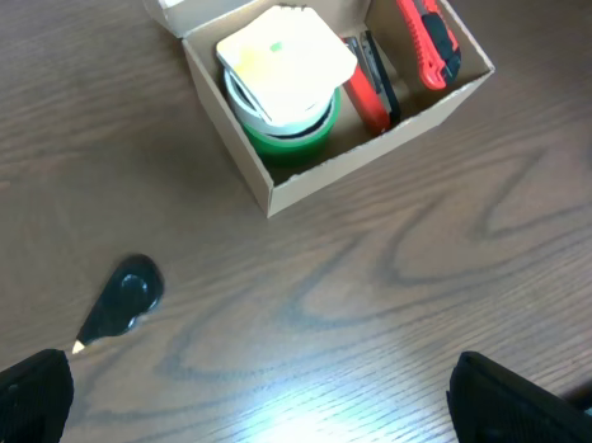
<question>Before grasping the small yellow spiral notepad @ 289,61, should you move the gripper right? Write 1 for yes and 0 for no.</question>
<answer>1</answer>
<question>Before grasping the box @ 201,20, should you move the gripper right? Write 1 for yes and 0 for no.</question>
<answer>0</answer>
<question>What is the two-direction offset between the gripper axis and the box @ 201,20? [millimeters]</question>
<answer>Left 42 mm / up 77 mm.</answer>
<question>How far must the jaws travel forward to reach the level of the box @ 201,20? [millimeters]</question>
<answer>275 mm.</answer>
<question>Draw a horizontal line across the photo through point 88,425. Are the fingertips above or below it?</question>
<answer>Above.</answer>
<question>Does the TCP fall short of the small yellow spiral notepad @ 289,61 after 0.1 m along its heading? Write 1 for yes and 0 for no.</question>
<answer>1</answer>
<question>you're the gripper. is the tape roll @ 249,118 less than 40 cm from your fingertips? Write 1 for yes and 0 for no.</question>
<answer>1</answer>
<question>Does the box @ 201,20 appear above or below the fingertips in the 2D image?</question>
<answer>Above.</answer>
